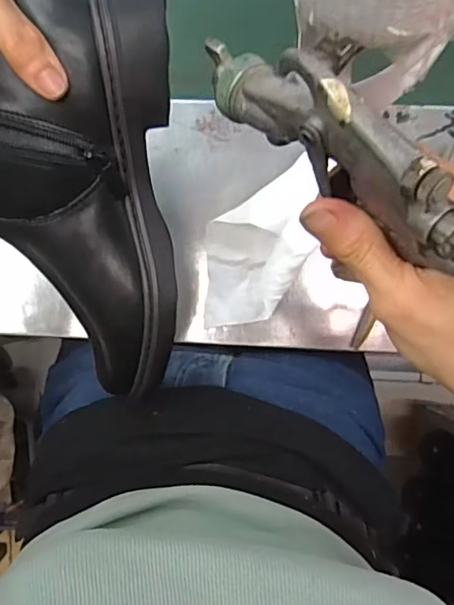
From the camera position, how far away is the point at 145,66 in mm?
301

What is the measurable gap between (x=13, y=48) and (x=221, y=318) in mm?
318

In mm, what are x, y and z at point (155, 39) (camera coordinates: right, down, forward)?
(-39, -133, 298)

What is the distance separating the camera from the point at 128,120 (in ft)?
1.020

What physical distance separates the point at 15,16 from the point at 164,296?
165mm

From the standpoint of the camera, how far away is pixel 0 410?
2.987 feet

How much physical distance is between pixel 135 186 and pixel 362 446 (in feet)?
0.981

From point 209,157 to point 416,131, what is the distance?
0.627 ft

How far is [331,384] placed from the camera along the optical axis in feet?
1.695

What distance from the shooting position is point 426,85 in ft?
1.943

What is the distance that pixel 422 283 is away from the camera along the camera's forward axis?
8.81 inches

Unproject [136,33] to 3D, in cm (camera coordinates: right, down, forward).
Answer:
(-4.8, -13.4, 29.2)

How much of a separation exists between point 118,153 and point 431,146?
328 millimetres

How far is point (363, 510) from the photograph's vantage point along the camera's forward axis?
39.8 cm

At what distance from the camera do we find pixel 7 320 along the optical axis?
0.734 metres

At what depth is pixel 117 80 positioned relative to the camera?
299 millimetres

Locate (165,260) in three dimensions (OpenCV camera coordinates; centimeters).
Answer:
(-4.0, -2.4, 34.1)
